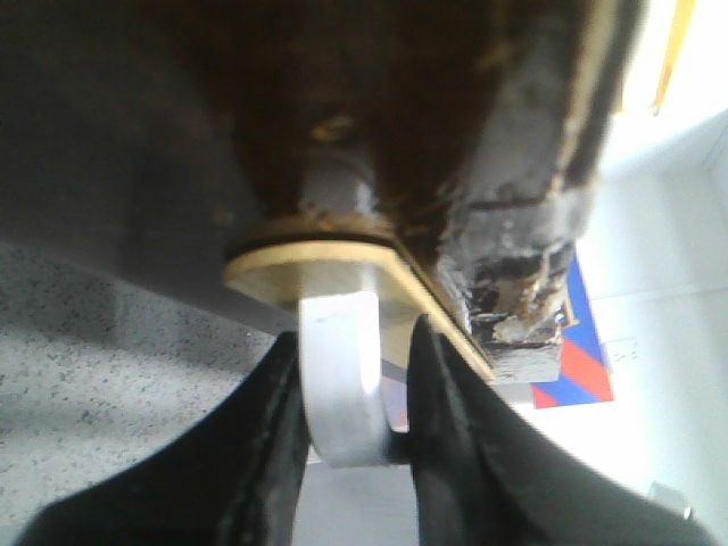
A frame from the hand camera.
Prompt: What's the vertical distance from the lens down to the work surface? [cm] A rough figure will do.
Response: roughly 18 cm

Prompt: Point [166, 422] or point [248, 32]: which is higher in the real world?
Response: point [248, 32]

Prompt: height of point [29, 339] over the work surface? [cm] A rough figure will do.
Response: roughly 0 cm

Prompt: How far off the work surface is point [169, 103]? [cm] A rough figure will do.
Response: roughly 15 cm

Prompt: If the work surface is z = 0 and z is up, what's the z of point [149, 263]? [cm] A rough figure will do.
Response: roughly 12 cm

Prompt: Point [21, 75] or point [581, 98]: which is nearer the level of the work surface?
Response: point [21, 75]

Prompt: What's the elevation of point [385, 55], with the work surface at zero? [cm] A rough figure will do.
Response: roughly 17 cm

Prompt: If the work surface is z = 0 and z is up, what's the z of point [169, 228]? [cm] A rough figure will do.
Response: roughly 13 cm

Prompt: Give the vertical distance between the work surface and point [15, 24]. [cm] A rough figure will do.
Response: roughly 14 cm

